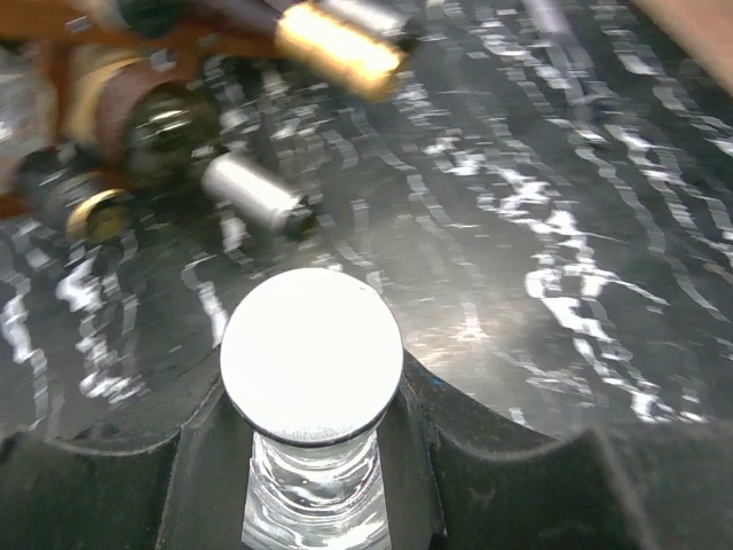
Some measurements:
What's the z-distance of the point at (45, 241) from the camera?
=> around 0.375m
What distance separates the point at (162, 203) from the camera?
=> around 0.389m
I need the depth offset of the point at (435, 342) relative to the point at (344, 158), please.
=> around -0.054m
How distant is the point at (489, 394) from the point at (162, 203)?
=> around 0.288m
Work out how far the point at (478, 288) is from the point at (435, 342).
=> around 0.051m
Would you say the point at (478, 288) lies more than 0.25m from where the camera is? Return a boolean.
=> true
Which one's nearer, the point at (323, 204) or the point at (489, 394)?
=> the point at (489, 394)
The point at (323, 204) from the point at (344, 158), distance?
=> around 0.045m
